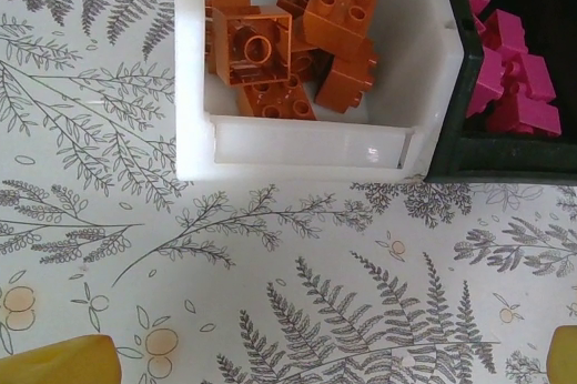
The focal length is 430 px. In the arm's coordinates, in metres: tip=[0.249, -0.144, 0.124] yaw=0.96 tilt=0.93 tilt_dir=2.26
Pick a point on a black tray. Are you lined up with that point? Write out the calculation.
Black tray: pixel (519, 159)
Going straight down, the gripper lands at: (245, 373)
Gap right in the picture ≈ 0.135 m
Gap up in the picture ≈ 0.108 m
Picture right, in the arm's axes = (cos(yaw), sin(yaw)) = (cos(0.96), sin(0.96)) = (0.574, 0.819)
Picture up, in the arm's axes = (-sin(yaw), cos(yaw)) = (-0.819, 0.574)
Move = gap right × picture right + gap up × picture up = 0.135 × (0.574, 0.819) + 0.108 × (-0.819, 0.574) = (-0.011, 0.173) m
New position = tip + move = (0.249, -0.144) + (-0.011, 0.173) = (0.238, 0.029) m
Distance to move = √((-0.011)² + 0.173²) = 0.173 m
Lined up (within 0.02 m)? 0.173 ≥ 0.02, so no
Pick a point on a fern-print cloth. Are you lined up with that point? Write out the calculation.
Fern-print cloth: pixel (332, 294)
Going straight down, the gripper lands at: (245, 373)
Gap right in the picture ≈ 0.040 m
Gap up in the picture ≈ 0.037 m
Picture right, in the arm's axes = (cos(yaw), sin(yaw)) = (cos(0.96), sin(0.96)) = (0.574, 0.819)
Picture up, in the arm's axes = (-sin(yaw), cos(yaw)) = (-0.819, 0.574)
Move = gap right × picture right + gap up × picture up = 0.040 × (0.574, 0.819) + 0.037 × (-0.819, 0.574) = (-0.007, 0.054) m
New position = tip + move = (0.249, -0.144) + (-0.007, 0.054) = (0.242, -0.090) m
Distance to move = √((-0.007)² + 0.054²) = 0.054 m
Lined up (within 0.02 m)? 0.054 ≥ 0.02, so no
